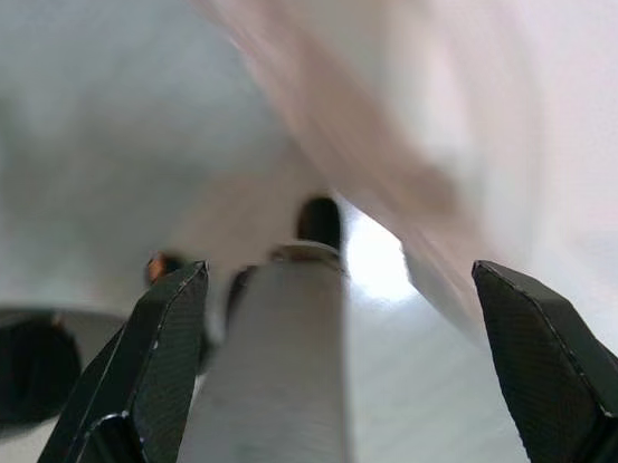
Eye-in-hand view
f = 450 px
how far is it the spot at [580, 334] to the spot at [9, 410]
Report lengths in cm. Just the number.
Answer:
38.6
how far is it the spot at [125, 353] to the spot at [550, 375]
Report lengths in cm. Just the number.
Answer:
7.3
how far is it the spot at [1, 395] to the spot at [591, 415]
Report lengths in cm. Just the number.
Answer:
38.1
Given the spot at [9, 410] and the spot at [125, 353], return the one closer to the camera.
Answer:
spot at [125, 353]
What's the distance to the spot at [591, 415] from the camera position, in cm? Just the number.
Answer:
7.0
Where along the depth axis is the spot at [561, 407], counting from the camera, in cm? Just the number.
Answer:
7.7
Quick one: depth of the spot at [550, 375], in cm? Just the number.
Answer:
8.0
